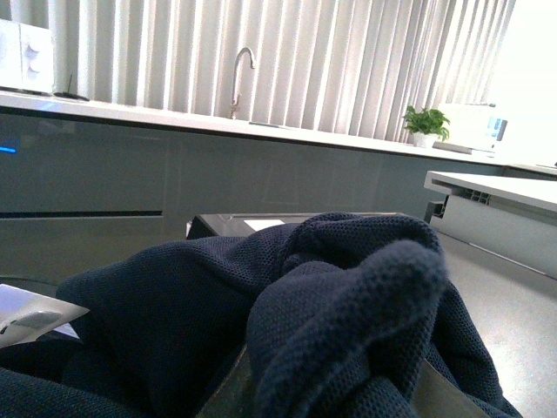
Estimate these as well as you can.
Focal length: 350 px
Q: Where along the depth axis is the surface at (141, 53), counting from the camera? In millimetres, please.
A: about 1649 mm
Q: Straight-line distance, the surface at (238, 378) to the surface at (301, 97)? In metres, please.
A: about 2.328 m
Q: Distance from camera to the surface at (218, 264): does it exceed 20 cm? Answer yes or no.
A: no
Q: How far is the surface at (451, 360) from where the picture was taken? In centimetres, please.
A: about 9.7 cm
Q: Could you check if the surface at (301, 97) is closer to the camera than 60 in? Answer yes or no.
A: no
